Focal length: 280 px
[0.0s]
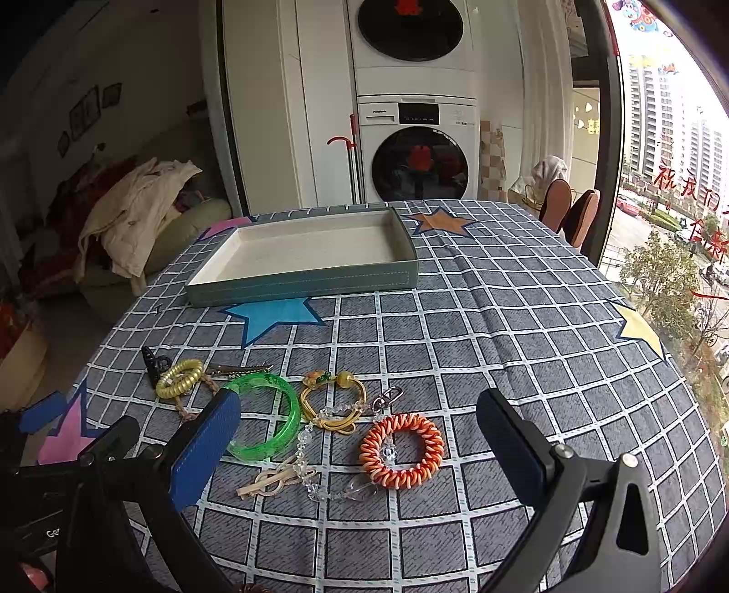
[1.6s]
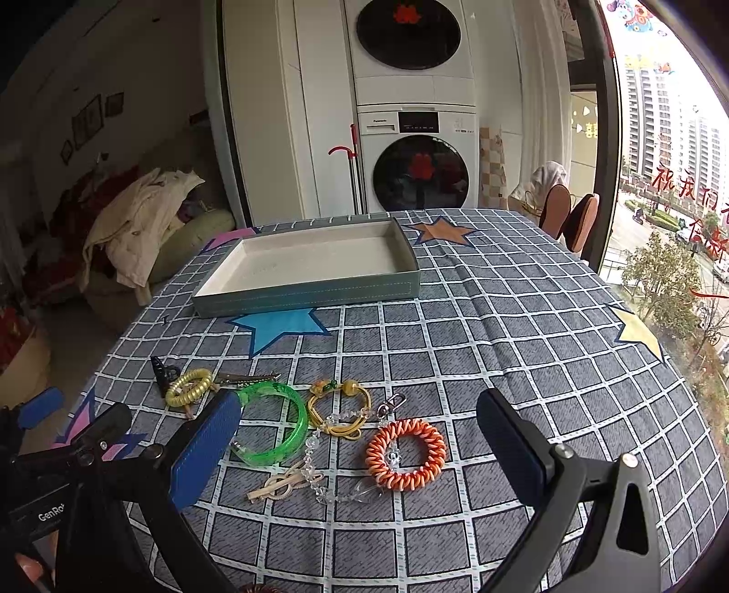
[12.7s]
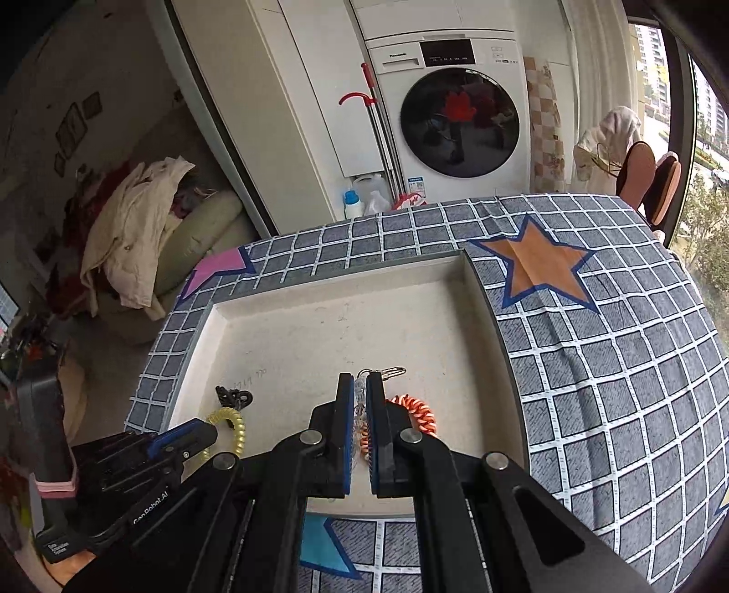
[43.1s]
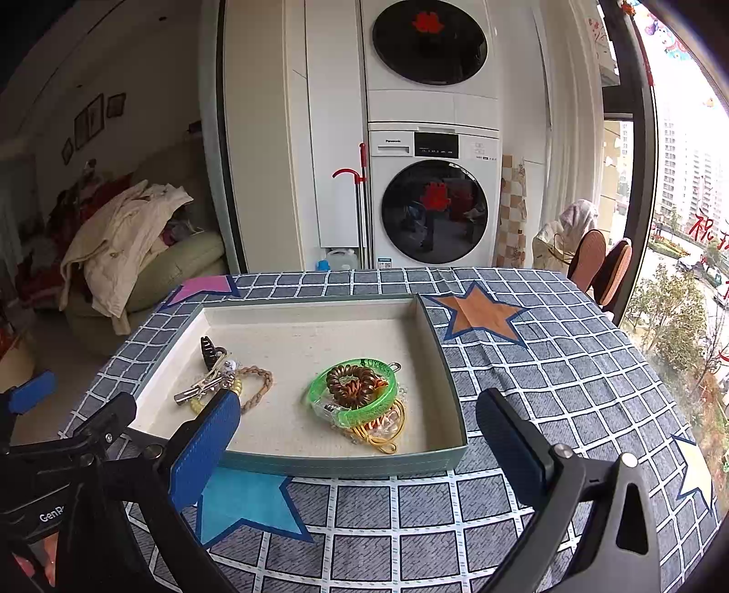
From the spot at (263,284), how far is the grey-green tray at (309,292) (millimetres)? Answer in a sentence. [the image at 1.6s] A string stretched from the spot at (263,284) to the grey-green tray at (309,292) would measure 105 millimetres.
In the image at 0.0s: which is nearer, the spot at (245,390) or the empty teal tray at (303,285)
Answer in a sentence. Measured from the camera, the closer of the spot at (245,390) and the empty teal tray at (303,285) is the spot at (245,390).
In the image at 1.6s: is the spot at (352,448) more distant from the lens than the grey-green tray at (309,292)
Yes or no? no
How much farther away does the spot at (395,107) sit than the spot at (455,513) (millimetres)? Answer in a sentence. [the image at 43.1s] The depth offset of the spot at (395,107) relative to the spot at (455,513) is 804 millimetres.
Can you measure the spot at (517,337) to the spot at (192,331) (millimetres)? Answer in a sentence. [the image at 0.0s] From the spot at (517,337) to the spot at (192,331) it is 353 millimetres.
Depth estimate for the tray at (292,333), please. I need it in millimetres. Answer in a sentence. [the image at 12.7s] The tray at (292,333) has a depth from the camera of 278 millimetres.
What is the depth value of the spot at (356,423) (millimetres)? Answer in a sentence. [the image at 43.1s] The z-distance from the camera to the spot at (356,423) is 199 millimetres.
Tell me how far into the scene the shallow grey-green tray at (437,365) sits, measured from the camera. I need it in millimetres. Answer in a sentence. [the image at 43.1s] From the lens, the shallow grey-green tray at (437,365) is about 245 millimetres away.
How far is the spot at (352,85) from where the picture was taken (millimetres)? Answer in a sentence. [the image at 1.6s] The estimated depth of the spot at (352,85) from the camera is 1039 millimetres.
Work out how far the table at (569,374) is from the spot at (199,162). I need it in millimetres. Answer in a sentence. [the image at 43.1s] The distance of the table at (569,374) from the spot at (199,162) is about 1579 millimetres.
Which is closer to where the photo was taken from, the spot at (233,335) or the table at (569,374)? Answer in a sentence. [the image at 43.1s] Looking at the spot at (233,335) and the table at (569,374), what sits nearer the lens is the table at (569,374).
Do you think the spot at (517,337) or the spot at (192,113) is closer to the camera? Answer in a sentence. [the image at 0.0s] Looking at the spot at (517,337) and the spot at (192,113), what sits nearer the lens is the spot at (517,337).
